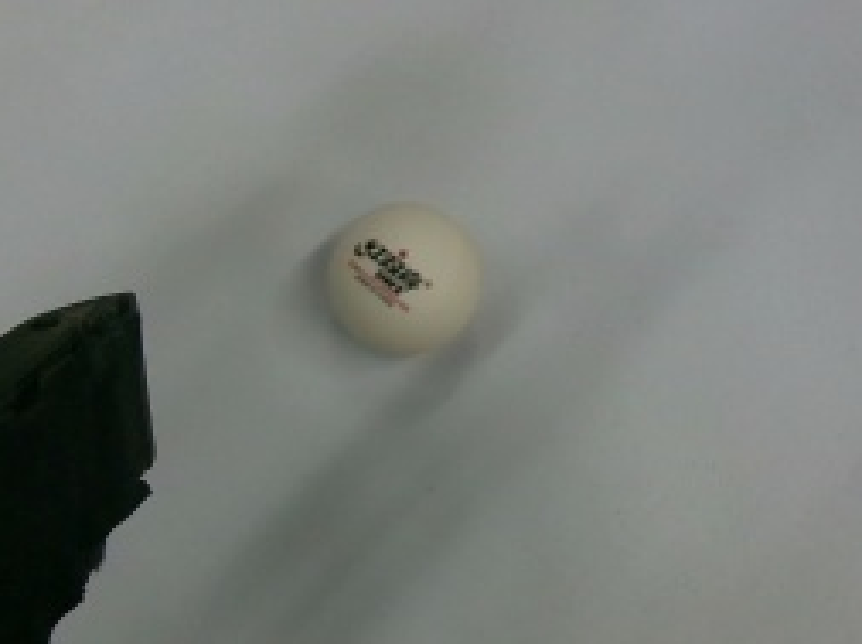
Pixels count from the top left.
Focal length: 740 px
Across, is the white table tennis ball bigger than 3 inches?
[A] No
[B] Yes
A
